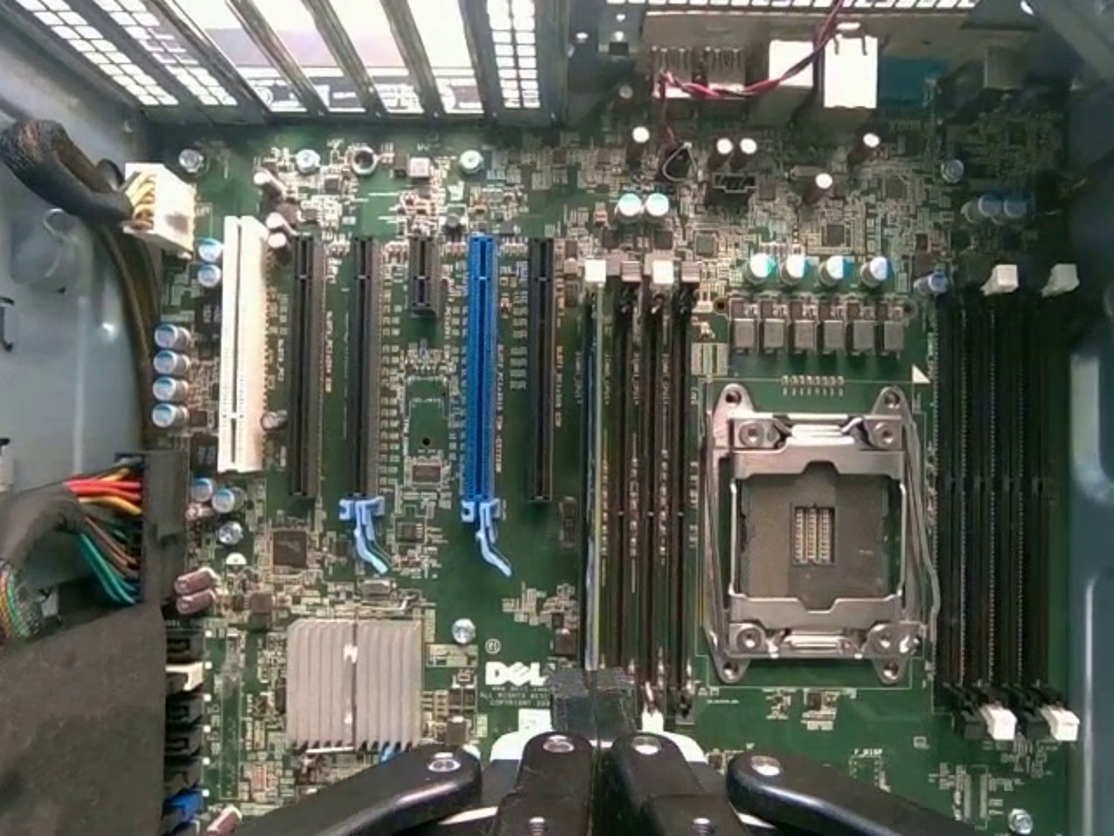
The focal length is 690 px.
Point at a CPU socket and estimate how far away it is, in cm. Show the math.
Location: (808, 530)
Edges: (817, 415), (817, 659)
Size in pixels = 659 - 415 = 244 px
True size ≈ 8.4 cm
Depth = focal length · true size / size in pixels = 690 · 8.4 / 244 = 23.8 cm
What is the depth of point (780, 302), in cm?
24.2
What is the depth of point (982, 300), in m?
0.23
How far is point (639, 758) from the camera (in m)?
0.10
